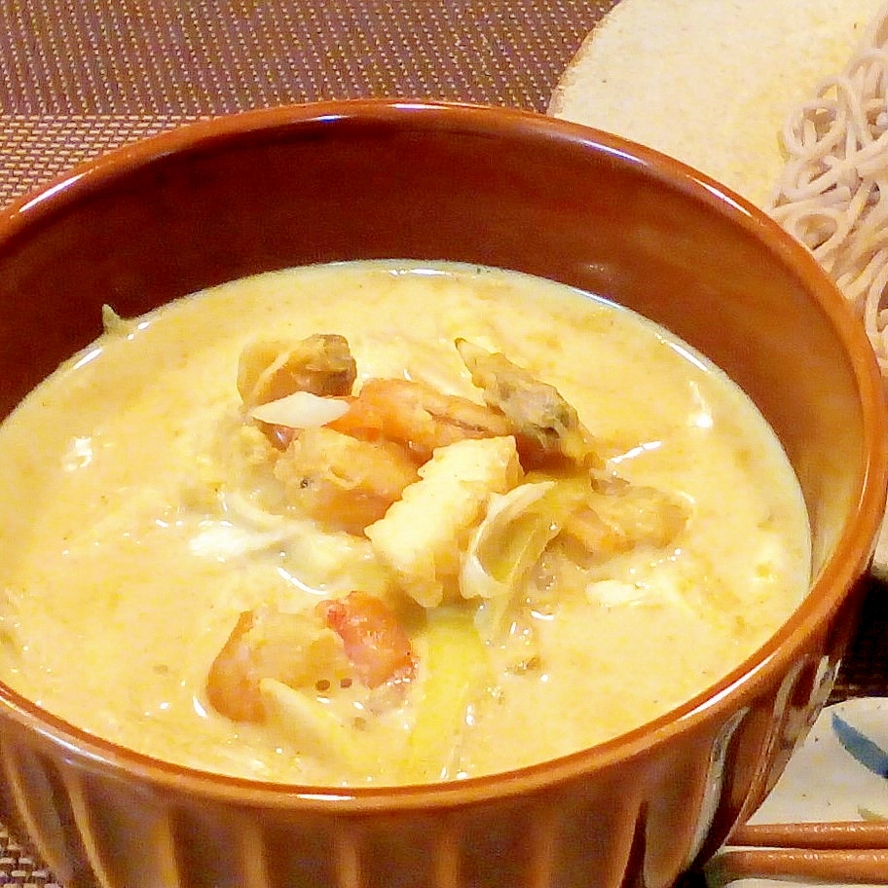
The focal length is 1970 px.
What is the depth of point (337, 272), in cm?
37.4
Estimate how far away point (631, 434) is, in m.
0.35
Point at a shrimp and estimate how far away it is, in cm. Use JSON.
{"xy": [308, 653], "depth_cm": 29.1}
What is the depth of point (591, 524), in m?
0.32
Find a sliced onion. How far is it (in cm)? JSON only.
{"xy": [504, 542], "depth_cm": 30.8}
